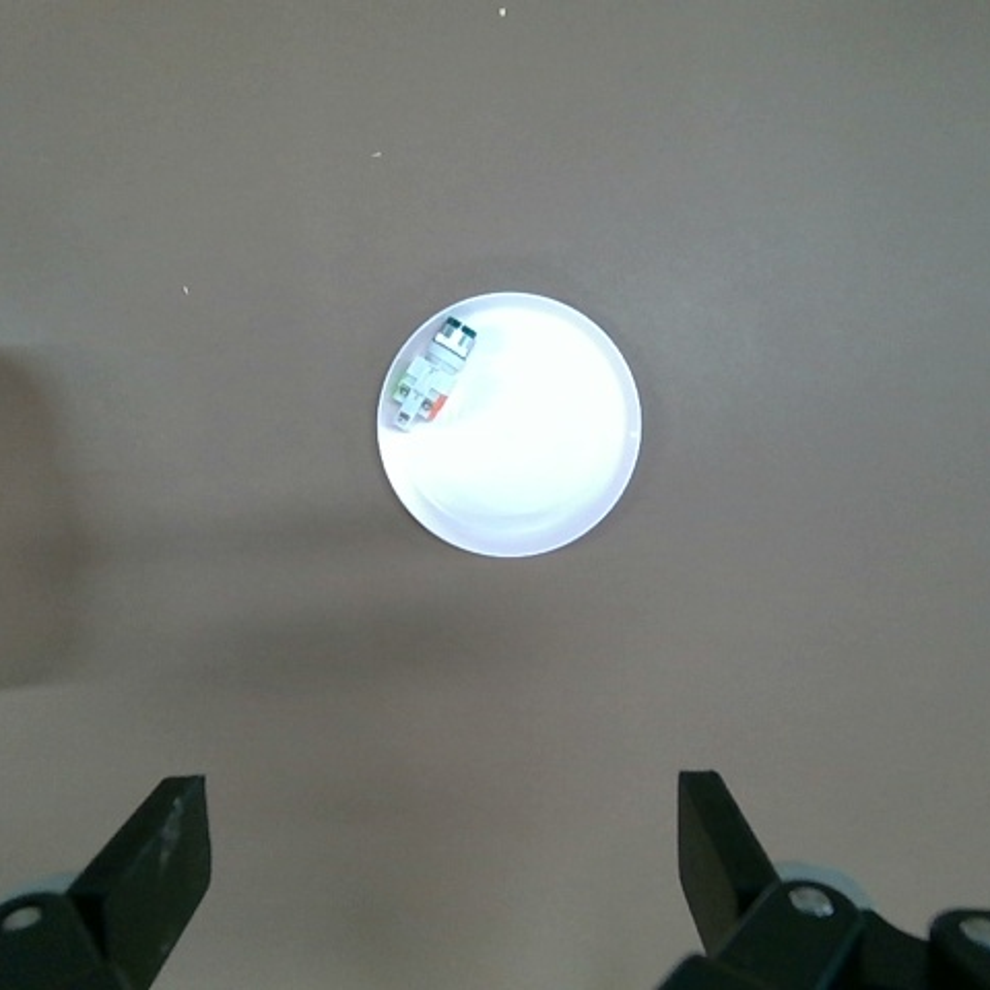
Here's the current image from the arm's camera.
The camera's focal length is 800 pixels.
State the lateral offset of the pink plate at (533,485) with respect to the gripper tips. (in cm) Reply in plain English. -> The off-center distance of the pink plate at (533,485) from the gripper centerline is 4.2 cm to the right.
Do the fingers need to come up or go down in the wrist cam's view to aim at the pink plate at (533,485)? Reply in plain English. -> Judging by the wrist camera, the tool tip reaches alignment with the pink plate at (533,485) by moving up.
How far ahead of the fingertips, along the gripper's axis, is the pink plate at (533,485) in cm? Reply in plain English. -> The gripper's remaining advance to be level with the pink plate at (533,485) is 41.6 cm.
